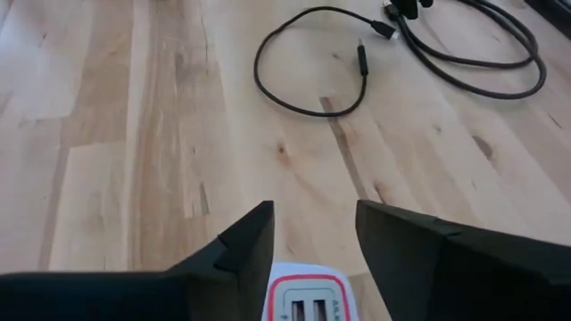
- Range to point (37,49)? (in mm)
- Maybe 295 mm.
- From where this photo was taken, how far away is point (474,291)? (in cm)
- 5 cm or so.
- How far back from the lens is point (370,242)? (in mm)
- It's about 95 mm away.
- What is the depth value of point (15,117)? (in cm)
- Its depth is about 25 cm.
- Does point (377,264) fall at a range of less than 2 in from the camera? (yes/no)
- No.
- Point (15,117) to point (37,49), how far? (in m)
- 0.09 m
